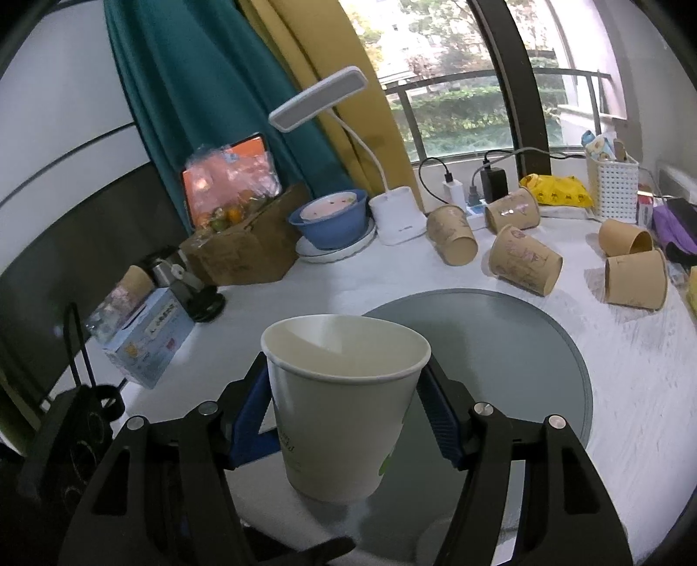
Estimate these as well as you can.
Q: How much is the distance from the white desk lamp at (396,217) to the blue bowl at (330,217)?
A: approx. 133mm
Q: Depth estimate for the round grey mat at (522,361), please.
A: approx. 215mm
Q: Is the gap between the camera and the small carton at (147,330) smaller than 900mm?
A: yes
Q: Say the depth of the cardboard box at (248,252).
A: approx. 495mm
